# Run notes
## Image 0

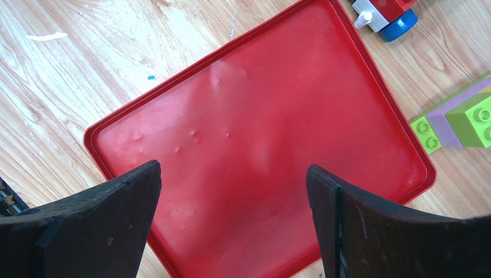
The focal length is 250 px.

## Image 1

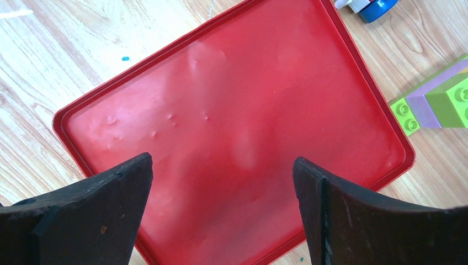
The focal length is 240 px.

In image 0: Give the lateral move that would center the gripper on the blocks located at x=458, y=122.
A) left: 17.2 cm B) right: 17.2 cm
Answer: B
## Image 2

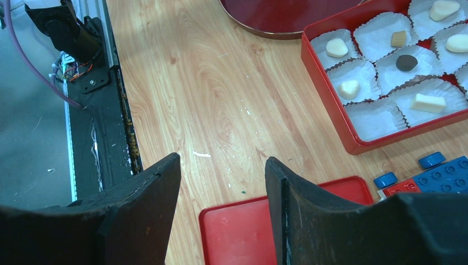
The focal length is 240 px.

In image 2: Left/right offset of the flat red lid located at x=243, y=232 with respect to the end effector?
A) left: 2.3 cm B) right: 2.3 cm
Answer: B
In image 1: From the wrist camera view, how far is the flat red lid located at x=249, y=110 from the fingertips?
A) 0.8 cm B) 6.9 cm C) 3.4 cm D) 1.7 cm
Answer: B
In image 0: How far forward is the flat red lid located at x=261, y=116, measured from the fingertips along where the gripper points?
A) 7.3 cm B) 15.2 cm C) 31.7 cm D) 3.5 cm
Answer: A
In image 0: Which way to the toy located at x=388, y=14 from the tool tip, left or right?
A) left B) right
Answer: B
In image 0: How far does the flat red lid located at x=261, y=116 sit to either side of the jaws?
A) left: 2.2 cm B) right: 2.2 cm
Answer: B
